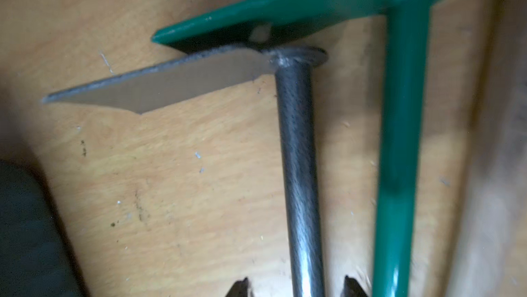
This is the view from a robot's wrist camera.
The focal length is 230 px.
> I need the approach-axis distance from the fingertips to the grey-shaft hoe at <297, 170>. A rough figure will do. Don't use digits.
five centimetres
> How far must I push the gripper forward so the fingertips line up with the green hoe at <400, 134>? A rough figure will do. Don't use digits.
five centimetres
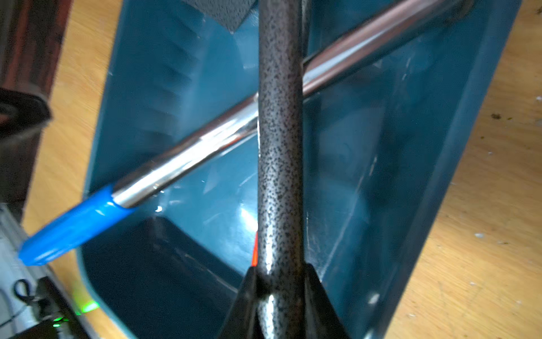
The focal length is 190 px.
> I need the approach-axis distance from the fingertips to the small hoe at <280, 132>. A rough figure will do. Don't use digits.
two centimetres
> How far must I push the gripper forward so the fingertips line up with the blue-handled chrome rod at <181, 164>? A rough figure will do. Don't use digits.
five centimetres
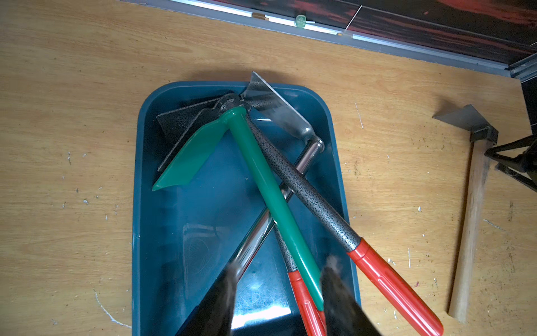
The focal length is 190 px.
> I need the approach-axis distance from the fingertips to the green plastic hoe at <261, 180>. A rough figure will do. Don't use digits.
twelve centimetres
